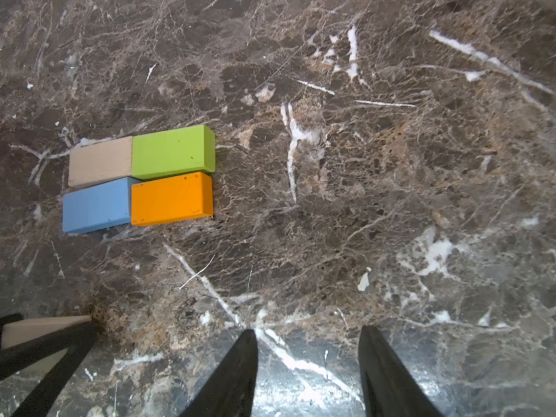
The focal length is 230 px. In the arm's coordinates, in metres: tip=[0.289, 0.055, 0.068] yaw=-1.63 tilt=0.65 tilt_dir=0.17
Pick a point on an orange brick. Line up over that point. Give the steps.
Orange brick: at (175, 198)
Spot straight below the gripper: (326, 306)
Offset right in the image ≈ -0.105 m
Offset up in the image ≈ 0.067 m
Image right, in the arm's axes = (cos(yaw), sin(yaw)) = (cos(-1.63), sin(-1.63)) = (-0.059, -0.998)
Image up, in the arm's axes = (-sin(yaw), cos(yaw)) = (0.998, -0.059)
Move = offset right * image right + offset up * image up = -0.105 * (-0.059, -0.998) + 0.067 * (0.998, -0.059) = (0.073, 0.101) m
New position = tip + move = (0.289, 0.055) + (0.073, 0.101) = (0.362, 0.156) m
Distance to move = sqrt(0.073^2 + 0.101^2) = 0.125 m
Lined up before the move (within 0.02 m)? 0.125 >= 0.02, so no
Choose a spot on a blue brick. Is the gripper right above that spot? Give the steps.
Blue brick: at (96, 207)
Spot straight below the gripper: (326, 306)
Offset right in the image ≈ -0.172 m
Offset up in the image ≈ 0.062 m
Image right, in the arm's axes = (cos(yaw), sin(yaw)) = (cos(-1.63), sin(-1.63)) = (-0.059, -0.998)
Image up, in the arm's axes = (-sin(yaw), cos(yaw)) = (0.998, -0.059)
Move = offset right * image right + offset up * image up = -0.172 * (-0.059, -0.998) + 0.062 * (0.998, -0.059) = (0.072, 0.168) m
New position = tip + move = (0.289, 0.055) + (0.072, 0.168) = (0.361, 0.223) m
Distance to move = sqrt(0.072^2 + 0.168^2) = 0.183 m
Lined up (within 0.02 m)? 0.183 >= 0.02, so no
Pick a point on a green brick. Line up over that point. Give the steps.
Green brick: at (179, 151)
Spot straight below the gripper: (326, 306)
Offset right in the image ≈ -0.104 m
Offset up in the image ≈ 0.099 m
Image right, in the arm's axes = (cos(yaw), sin(yaw)) = (cos(-1.63), sin(-1.63)) = (-0.059, -0.998)
Image up, in the arm's axes = (-sin(yaw), cos(yaw)) = (0.998, -0.059)
Move = offset right * image right + offset up * image up = -0.104 * (-0.059, -0.998) + 0.099 * (0.998, -0.059) = (0.105, 0.098) m
New position = tip + move = (0.289, 0.055) + (0.105, 0.098) = (0.394, 0.153) m
Distance to move = sqrt(0.105^2 + 0.098^2) = 0.144 m
Lined up before the move (within 0.02 m)? 0.144 >= 0.02, so no
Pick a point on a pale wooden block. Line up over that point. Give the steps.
Pale wooden block: at (100, 162)
Spot straight below the gripper: (326, 306)
Offset right in the image ≈ -0.174 m
Offset up in the image ≈ 0.095 m
Image right, in the arm's axes = (cos(yaw), sin(yaw)) = (cos(-1.63), sin(-1.63)) = (-0.059, -0.998)
Image up, in the arm's axes = (-sin(yaw), cos(yaw)) = (0.998, -0.059)
Move = offset right * image right + offset up * image up = -0.174 * (-0.059, -0.998) + 0.095 * (0.998, -0.059) = (0.105, 0.168) m
New position = tip + move = (0.289, 0.055) + (0.105, 0.168) = (0.394, 0.223) m
Distance to move = sqrt(0.105^2 + 0.168^2) = 0.198 m
Lined up before the move (within 0.02 m)? 0.198 >= 0.02, so no
